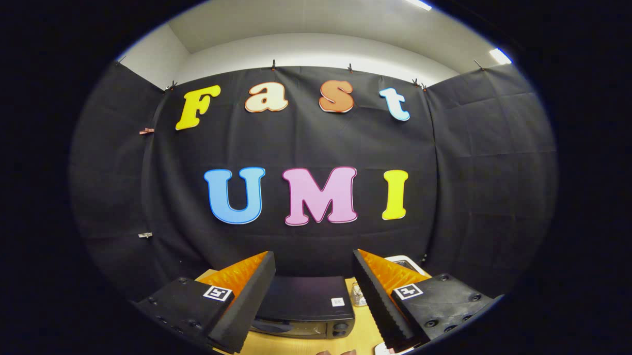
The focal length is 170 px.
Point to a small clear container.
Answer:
[359, 294]

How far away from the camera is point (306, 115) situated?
0.856 meters

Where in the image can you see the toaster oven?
(303,306)

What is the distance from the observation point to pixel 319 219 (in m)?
0.801

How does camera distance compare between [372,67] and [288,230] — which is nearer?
[288,230]

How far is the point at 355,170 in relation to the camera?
2.777 feet

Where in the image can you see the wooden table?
[296, 348]

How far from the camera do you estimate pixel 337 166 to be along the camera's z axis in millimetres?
840

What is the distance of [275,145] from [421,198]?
908 mm

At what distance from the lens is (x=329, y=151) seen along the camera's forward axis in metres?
0.845

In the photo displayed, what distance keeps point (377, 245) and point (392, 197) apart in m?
0.312

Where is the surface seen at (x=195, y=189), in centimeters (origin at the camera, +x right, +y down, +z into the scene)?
(-65.9, 6.8, 75.5)

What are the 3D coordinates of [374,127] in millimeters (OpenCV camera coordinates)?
(338, -332, 900)

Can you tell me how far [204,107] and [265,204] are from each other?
799 mm

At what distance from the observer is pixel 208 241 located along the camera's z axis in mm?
731

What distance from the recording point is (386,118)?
0.921 m

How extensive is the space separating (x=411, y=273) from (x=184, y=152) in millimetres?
1104

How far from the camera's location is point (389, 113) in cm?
93.3

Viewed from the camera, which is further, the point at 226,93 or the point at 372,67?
the point at 372,67
